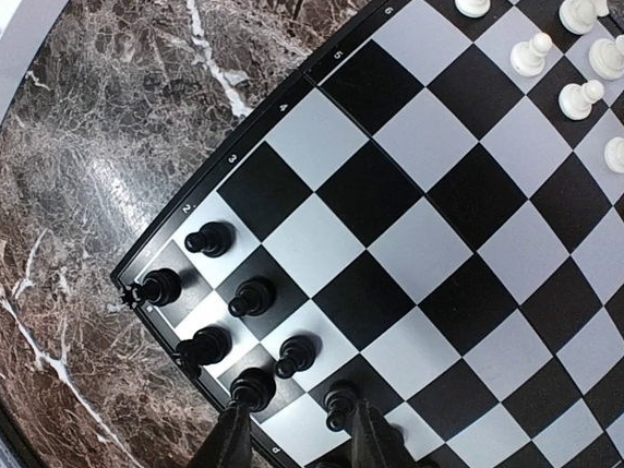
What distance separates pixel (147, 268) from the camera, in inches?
I'd estimate 6.8 inches.
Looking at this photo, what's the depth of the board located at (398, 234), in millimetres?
About 148 millimetres.
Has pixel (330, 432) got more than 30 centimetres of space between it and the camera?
nope
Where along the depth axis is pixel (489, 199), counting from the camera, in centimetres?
14.0 centimetres, roughly.
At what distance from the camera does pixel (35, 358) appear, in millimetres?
Approximately 217 millimetres.
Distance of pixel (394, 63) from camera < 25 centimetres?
yep
